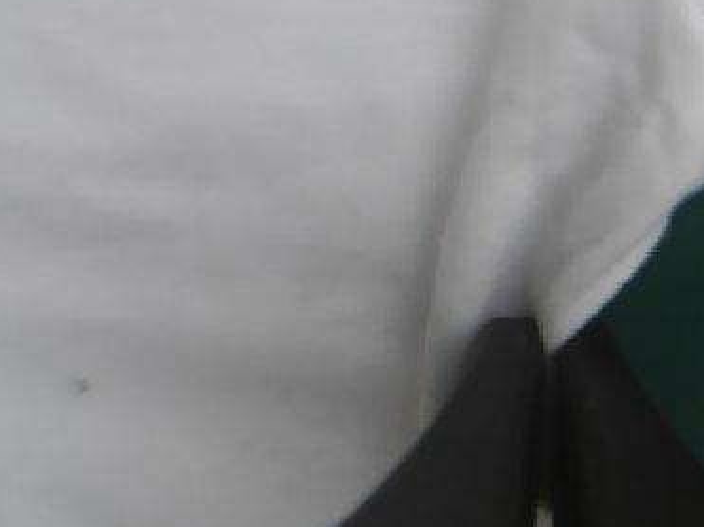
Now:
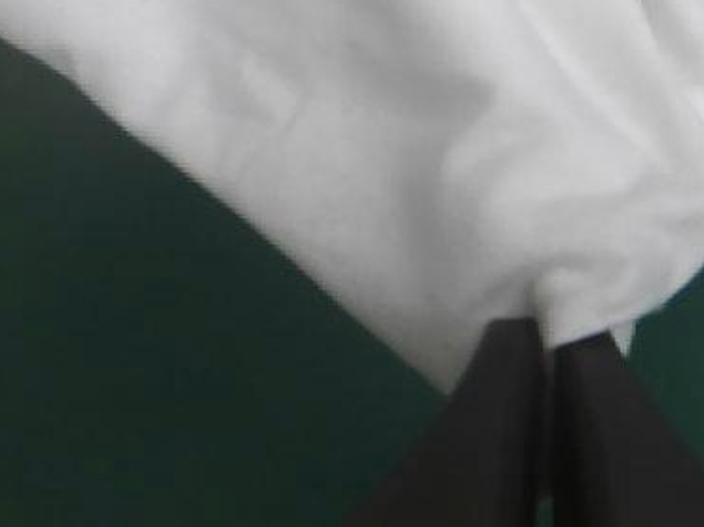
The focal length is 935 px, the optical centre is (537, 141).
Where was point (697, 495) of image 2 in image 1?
on the gripper
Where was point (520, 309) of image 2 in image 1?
moved
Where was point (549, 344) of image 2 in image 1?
on the gripper
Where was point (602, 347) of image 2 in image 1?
on the gripper
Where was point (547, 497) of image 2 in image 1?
on the gripper
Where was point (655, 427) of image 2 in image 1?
on the gripper
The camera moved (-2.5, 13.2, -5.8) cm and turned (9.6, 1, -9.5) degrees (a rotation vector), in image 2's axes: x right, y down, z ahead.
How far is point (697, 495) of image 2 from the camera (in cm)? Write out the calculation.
Same point in image 1: it moves with the camera, so can't triangulate
Estimated depth ≈ 8.0 cm
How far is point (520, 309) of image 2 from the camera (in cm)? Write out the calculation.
Same point in image 1: it moved, so can't triangulate
Estimated depth ≈ 13.4 cm
